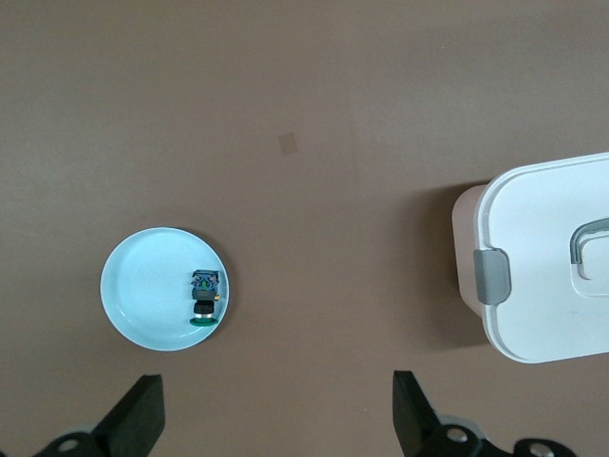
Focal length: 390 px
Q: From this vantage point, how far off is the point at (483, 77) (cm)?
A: It's 57.6 centimetres away.
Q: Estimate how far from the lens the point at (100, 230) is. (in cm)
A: Approximately 57.3 centimetres.
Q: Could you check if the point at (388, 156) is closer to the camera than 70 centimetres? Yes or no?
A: yes
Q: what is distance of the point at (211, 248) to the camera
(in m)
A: That's 0.562 metres.
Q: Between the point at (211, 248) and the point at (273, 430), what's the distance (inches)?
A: The distance is about 12.2 inches.
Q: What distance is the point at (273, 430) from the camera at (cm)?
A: It's about 61.5 centimetres away.
